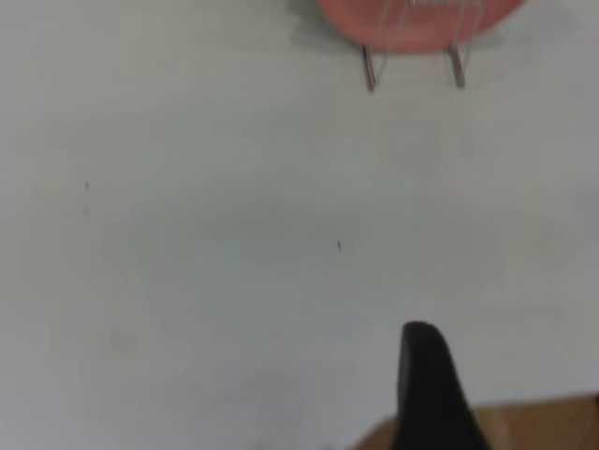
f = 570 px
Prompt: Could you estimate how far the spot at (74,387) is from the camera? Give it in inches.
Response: 16.6

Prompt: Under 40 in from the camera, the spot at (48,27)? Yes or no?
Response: Yes.

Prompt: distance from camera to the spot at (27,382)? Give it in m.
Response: 0.421

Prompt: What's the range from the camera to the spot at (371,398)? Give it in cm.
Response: 42.6

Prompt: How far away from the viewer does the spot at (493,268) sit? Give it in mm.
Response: 467

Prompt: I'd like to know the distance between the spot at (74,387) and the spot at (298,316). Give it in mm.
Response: 171

